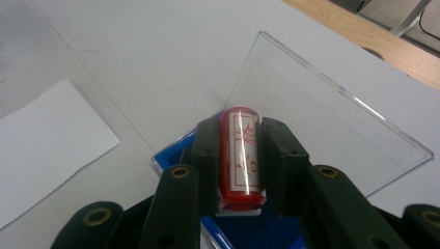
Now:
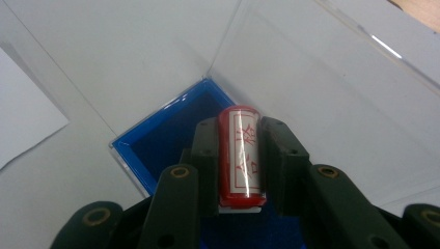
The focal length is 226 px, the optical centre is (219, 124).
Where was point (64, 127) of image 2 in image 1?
[117, 145]
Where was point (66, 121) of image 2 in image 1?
[119, 142]
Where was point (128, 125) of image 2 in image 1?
[163, 145]
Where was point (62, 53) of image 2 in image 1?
[116, 92]
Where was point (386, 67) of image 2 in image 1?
[367, 102]
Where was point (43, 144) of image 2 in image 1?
[101, 158]
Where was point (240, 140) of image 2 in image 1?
moved
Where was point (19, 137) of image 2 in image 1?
[85, 152]
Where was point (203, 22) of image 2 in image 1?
[221, 68]
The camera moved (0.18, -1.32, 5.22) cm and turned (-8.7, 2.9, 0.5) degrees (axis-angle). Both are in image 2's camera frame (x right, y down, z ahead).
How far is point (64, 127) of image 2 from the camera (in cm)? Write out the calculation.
Same point in image 1: (117, 145)
Lens distortion: small
Corrected for the turn = (117, 145) rotated by (8.7, -2.9, -0.5) degrees = (103, 112)
Shift in x = 103 - 64 = 39 px
Pixels from centre = 103 - 219 = -116 px
Depth = (focal length * move right - pixels from centre * move ahead) / shift = (226 * 0.18 - (-116) * 5.22) / 39 = (40.68 - (-605.52)) / 39 = 646.2 / 39 = 16.6 cm
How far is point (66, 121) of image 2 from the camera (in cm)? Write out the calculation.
Same point in image 1: (119, 142)
Lens distortion: small
Corrected for the turn = (119, 142) rotated by (8.7, -2.9, -0.5) degrees = (105, 109)
Shift in x = 105 - 66 = 39 px
Pixels from centre = 105 - 219 = -114 px
Depth = (focal length * move right - pixels from centre * move ahead) / shift = (226 * 0.18 - (-114) * 5.22) / 39 = (40.68 - (-595.08)) / 39 = 635.76 / 39 = 16.3 cm
